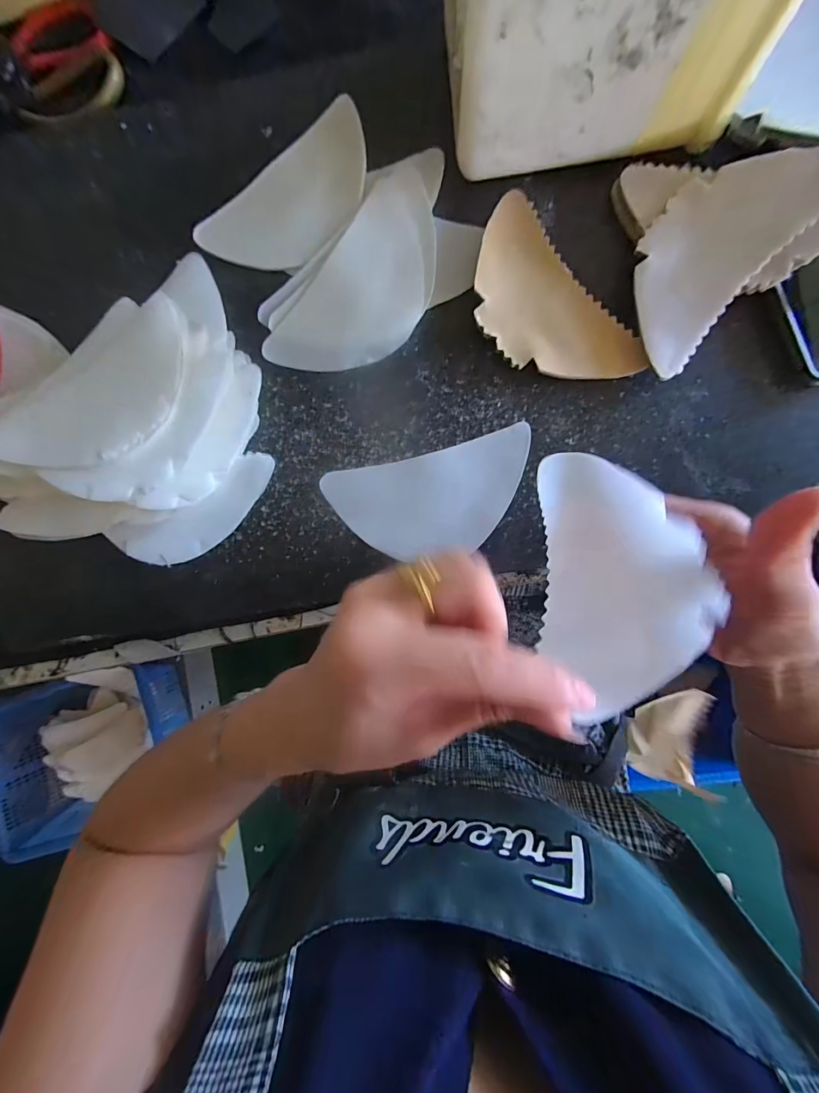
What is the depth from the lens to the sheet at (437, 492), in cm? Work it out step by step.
Opposite edges: (319, 488), (531, 432)
Actual span parallel to the image plane ≈ 15.3 cm
Apparent span = sqrt((531 - 319)^2 + (488 - 432)^2) = 219 px
Focal length ≈ 380 px
Depth = focal length * actual span / apparent span = 380 * 15.3 / 219 = 26.5 cm
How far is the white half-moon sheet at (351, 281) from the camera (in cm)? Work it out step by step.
Opposite edges: (419, 177), (272, 364)
Actual span parallel to the image plane ≈ 17.0 cm
Apparent span = sqrt((419 - 272)^2 + (364 - 177)^2) = 238 px
Depth = focal length * actual span / apparent span = 380 * 17.0 / 238 = 27.1 cm
